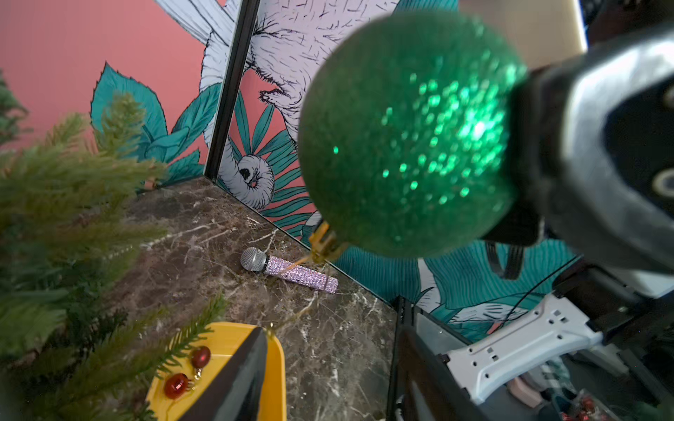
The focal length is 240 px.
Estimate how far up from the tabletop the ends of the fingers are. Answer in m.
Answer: 0.355
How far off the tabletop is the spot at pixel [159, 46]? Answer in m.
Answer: 0.318
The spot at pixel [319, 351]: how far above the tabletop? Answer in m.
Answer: 0.000
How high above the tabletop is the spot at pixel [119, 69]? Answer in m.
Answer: 0.262
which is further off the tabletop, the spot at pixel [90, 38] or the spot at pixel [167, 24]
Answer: spot at pixel [167, 24]
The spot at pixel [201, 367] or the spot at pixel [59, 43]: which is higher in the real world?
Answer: spot at pixel [59, 43]
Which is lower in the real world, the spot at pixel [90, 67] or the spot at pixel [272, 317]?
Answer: spot at pixel [272, 317]
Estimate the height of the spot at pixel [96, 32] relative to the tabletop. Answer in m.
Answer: 0.313
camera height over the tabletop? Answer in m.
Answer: 0.436
